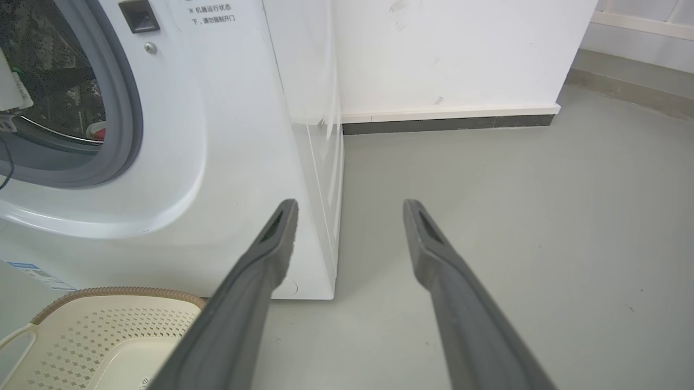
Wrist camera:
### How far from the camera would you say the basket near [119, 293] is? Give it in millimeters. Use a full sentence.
In camera coordinates, the basket near [119, 293] has a depth of 397 millimeters.

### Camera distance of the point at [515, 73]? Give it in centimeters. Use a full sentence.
Relative to the camera, the point at [515, 73] sits at a depth of 73.7 centimeters.

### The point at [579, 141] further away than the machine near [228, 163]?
yes

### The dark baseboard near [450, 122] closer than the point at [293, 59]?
no

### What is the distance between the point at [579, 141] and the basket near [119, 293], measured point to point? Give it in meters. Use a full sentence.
The real-world distance between the point at [579, 141] and the basket near [119, 293] is approximately 1.158 meters.

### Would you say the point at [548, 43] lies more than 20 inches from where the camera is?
yes

